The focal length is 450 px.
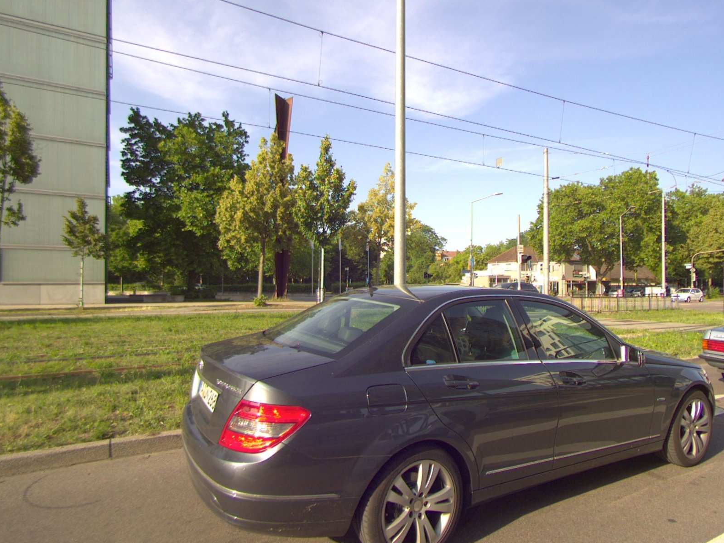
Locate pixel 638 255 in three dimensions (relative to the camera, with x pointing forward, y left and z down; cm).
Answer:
(5691, -3519, -190)

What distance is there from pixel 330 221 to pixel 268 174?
1402 cm

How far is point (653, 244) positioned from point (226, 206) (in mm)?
52133

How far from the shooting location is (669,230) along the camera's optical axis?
223 feet

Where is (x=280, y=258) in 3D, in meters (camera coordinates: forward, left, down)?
(41.34, 7.48, -1.14)

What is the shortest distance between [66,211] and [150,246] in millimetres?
9766

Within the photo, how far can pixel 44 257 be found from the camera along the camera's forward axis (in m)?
30.7

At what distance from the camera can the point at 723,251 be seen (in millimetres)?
55746

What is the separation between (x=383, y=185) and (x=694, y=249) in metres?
39.8

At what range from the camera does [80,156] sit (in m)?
31.9

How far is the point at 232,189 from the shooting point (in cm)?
3194

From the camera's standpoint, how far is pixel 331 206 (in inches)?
674

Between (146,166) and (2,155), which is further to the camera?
(146,166)

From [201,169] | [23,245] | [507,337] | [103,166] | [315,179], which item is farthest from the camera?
[201,169]

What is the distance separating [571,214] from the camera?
62805mm

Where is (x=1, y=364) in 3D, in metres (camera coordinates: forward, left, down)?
(7.30, 5.82, 1.44)

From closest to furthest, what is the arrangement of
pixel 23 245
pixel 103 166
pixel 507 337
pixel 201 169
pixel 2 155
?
pixel 507 337, pixel 2 155, pixel 23 245, pixel 103 166, pixel 201 169

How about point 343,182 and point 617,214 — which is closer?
point 343,182

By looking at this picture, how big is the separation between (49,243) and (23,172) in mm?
22104

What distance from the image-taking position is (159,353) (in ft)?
27.0

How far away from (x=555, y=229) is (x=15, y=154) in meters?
56.6

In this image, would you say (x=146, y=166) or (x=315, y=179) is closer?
(x=315, y=179)

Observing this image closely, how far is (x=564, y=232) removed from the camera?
188 ft
